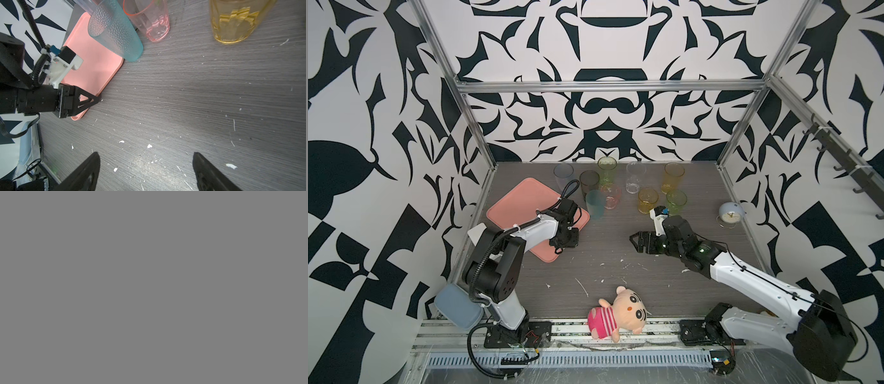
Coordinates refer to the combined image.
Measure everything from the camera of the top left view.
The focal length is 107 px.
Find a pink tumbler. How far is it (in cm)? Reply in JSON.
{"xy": [154, 25], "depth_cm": 22.3}
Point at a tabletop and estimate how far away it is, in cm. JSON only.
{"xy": [182, 99], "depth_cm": 21.0}
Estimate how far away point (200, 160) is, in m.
0.088
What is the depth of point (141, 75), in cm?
27.0
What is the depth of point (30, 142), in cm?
43.0
